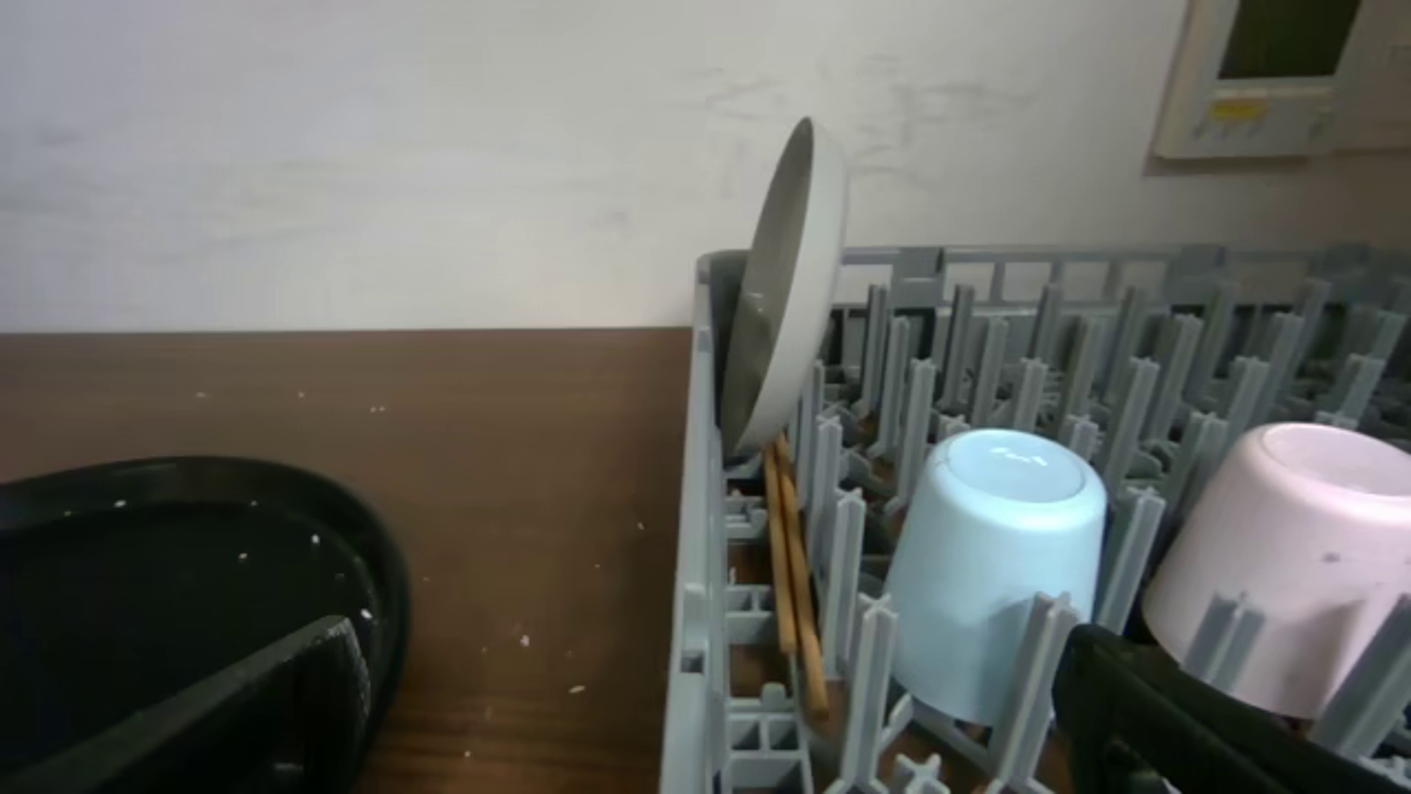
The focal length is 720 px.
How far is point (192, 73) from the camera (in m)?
0.547
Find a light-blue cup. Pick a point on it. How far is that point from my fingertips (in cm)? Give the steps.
Where the fingertips would meet: at (697, 657), depth ~ 9.5 cm
Light-blue cup: at (1002, 537), depth ~ 22.0 cm
Ahead = object depth - fingertip depth = 22.0 - 9.5 = 12.5 cm
Right of the fingertips ~ 9.4 cm
Down from the fingertips ~ 0.9 cm
Distance = sqrt(ahead**2 + right**2 + down**2) = sqrt(12.5**2 + 9.4**2 + 0.9**2) = 15.7 cm
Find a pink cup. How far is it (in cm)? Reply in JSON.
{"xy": [1295, 532], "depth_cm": 22.7}
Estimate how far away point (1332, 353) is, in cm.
48.2
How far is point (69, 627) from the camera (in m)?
0.333
